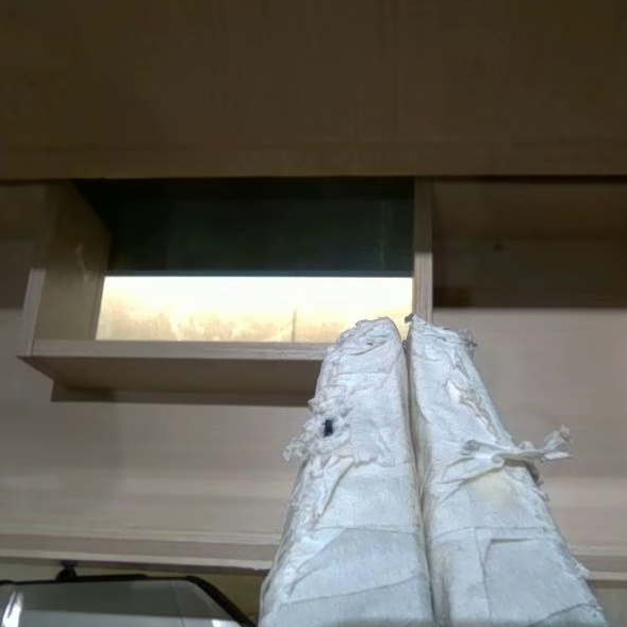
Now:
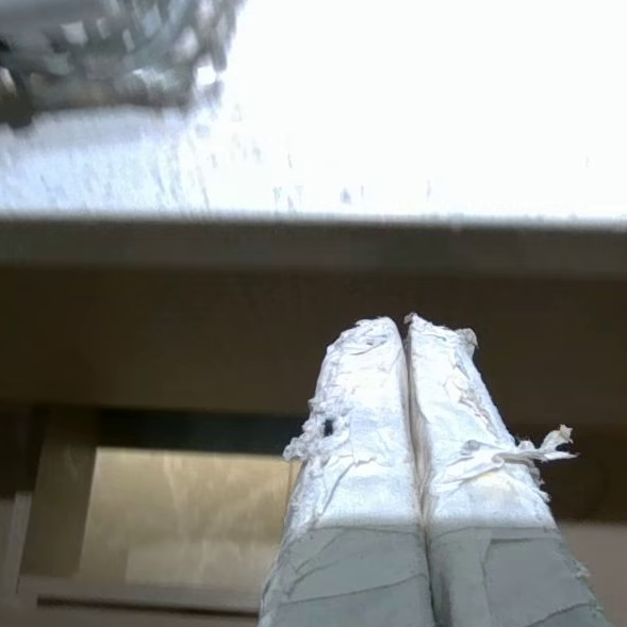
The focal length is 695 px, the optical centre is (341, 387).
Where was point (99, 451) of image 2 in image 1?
[109, 273]
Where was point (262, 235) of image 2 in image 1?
out of view
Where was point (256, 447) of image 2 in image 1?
[258, 265]
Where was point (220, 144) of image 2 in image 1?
out of view
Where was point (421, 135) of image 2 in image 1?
out of view
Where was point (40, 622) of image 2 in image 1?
[55, 415]
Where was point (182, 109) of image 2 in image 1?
out of view
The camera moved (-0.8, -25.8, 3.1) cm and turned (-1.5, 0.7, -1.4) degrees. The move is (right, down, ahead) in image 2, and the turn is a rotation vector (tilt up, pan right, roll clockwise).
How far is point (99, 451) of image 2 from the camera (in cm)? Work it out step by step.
Same point in image 1: (109, 273)
Lens distortion: small
Corrected for the turn = (109, 273) rotated by (1.5, -0.7, 1.4) degrees = (101, 248)
Shift in y = 248 − 451 = -203 px
Pixels from centre = 248 − 387 = -139 px
Depth = (focal length × move down − pixels from centre × move ahead) ÷ shift = (695 × (-25.8) − (-139) × 3.1) ÷ (-203) = (-17931 − (-430.9)) ÷ (-203) = -17500.1 ÷ (-203) = 86.2 cm
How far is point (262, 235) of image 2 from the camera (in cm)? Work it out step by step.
Same point in image 1: out of view, so can't triangulate
Depth by eye ≈ 26.5 cm
